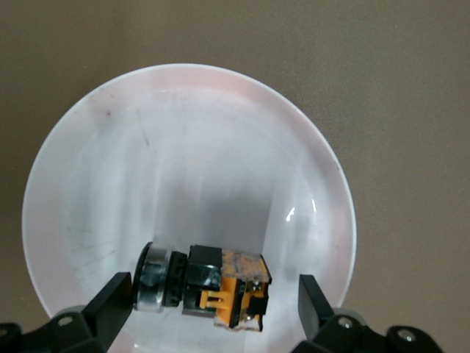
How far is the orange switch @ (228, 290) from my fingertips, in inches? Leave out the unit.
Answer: 1.0
